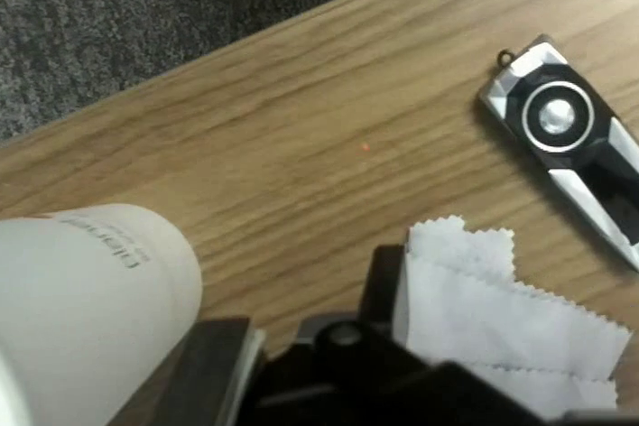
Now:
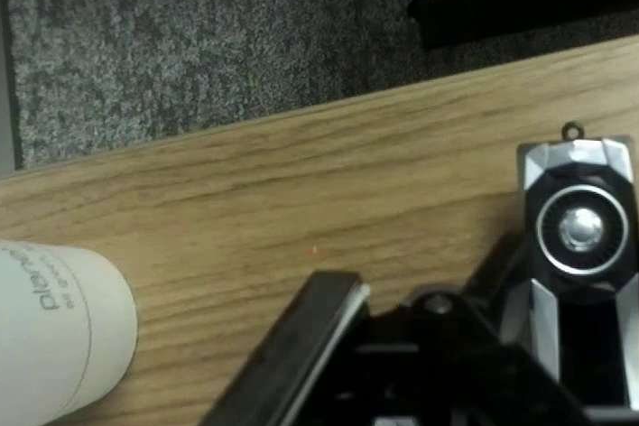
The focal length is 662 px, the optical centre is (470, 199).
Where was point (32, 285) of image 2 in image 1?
[109, 248]
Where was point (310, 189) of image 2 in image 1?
[343, 90]
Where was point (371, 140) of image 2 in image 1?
[394, 26]
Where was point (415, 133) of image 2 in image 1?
[438, 10]
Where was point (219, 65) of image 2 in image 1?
out of view
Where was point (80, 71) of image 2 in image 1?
out of view
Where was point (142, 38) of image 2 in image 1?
out of view
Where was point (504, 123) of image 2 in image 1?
out of view
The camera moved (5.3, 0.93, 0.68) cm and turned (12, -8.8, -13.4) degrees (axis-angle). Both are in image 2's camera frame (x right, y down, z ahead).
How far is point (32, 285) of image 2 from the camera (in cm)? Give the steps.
In image 1: (109, 248)
Lens distortion: small
With the camera's turn undone = (109, 248) rotated by (-12, 8.8, 13.4) degrees = (207, 311)
Shift in x = 207 - 32 = 175 px
Pixels from centre = 207 - 470 = -263 px
Depth = (focal length * move right - pixels from centre * move ahead) / shift = (662 * 5.3 - (-263) * 0.68) / 175 = (3508.6 - (-178.84)) / 175 = 3687.44 / 175 = 21.1 cm
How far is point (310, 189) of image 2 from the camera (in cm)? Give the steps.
In image 1: (343, 90)
Lens distortion: small
With the camera's turn undone = (343, 90) rotated by (-12, 8.8, 13.4) degrees = (459, 215)
Shift in x = 459 - 310 = 149 px
Pixels from centre = 459 - 470 = -11 px
Depth = (focal length * move right - pixels from centre * move ahead) / shift = (662 * 5.3 - (-11) * 0.68) / 149 = (3508.6 - (-7.48)) / 149 = 3516.08 / 149 = 23.6 cm
